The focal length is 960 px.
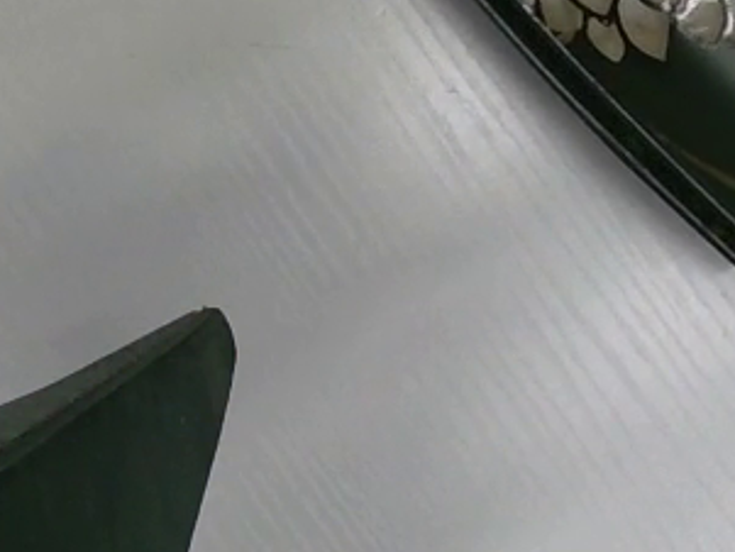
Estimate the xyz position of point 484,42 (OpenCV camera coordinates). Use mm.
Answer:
(30, -60, 241)

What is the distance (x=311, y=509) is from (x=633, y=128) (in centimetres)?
12.9

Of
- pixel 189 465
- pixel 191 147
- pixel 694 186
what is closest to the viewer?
pixel 189 465

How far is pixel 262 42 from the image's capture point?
240 mm

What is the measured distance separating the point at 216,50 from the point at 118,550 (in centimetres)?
15.2

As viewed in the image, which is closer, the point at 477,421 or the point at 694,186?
the point at 694,186

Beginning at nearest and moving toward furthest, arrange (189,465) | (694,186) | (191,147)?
(189,465) < (694,186) < (191,147)

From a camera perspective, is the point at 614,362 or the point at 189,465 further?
the point at 614,362

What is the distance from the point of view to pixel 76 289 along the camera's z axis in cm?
24.9

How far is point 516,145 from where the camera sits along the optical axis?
0.246 metres

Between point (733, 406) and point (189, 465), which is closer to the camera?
point (189, 465)

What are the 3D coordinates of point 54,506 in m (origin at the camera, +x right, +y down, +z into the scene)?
(-0.030, 0.023, 0.101)

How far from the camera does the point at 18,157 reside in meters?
0.244

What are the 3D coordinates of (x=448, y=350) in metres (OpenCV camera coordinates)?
(0.022, 0.019, 0.254)

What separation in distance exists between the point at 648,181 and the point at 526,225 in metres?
0.036

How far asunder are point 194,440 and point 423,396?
4.84 inches

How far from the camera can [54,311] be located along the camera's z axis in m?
0.250

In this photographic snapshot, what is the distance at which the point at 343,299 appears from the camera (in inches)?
9.90

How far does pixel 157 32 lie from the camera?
0.786 feet

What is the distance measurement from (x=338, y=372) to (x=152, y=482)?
131 mm

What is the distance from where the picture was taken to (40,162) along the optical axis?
24.4 cm

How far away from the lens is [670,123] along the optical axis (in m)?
0.223

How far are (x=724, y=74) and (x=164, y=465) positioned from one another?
16.4 cm
